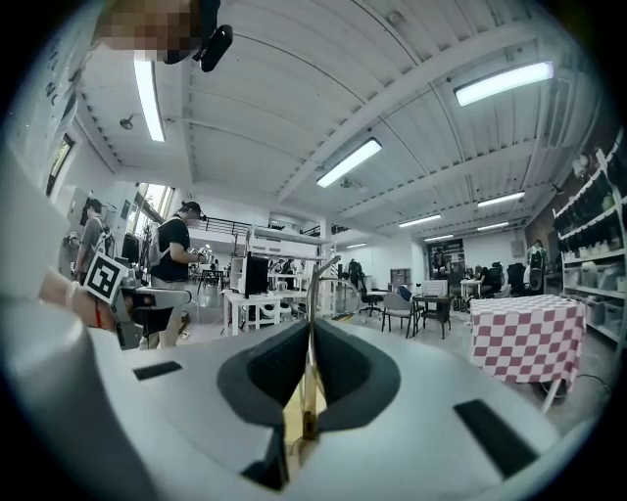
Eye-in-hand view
### What depth does the camera see the spot at (283,161) at (meters)? Answer in JSON.
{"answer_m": 2.28}

### Which is farther away in this picture, the spot at (424,261) or the spot at (268,186)? Answer in JSON.
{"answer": "spot at (424,261)"}

### Need depth of the spot at (298,112) from the camera. Use meters. Answer in JSON.
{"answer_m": 1.38}

### I'd like the distance from the camera to the spot at (428,251). Use meters. Answer in JSON.
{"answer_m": 4.47}

### What's the depth of the spot at (185,177) in this frame (meters)? Answer in JSON.
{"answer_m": 2.20}

### Depth reading at the spot at (374,190) (meters)? Answer in JSON.
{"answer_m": 2.98}

### If I drew a straight line from the spot at (298,112) to the spot at (424,261), how long would it be (meters)? Answer in JSON.
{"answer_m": 5.62}

### How far apart are the spot at (428,251) and the spot at (268,186) in real space, point to point (meters)? Answer in JSON.
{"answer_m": 5.49}

